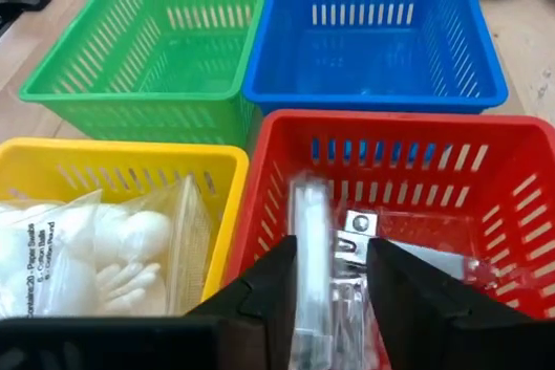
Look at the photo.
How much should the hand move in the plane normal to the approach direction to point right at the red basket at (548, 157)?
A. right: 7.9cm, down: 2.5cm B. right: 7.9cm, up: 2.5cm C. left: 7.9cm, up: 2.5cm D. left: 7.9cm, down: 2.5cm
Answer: B
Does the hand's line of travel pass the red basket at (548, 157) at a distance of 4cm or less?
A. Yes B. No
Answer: B
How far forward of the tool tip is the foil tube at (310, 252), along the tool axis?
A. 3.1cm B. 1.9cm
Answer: B
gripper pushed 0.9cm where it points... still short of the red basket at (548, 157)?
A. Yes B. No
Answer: A
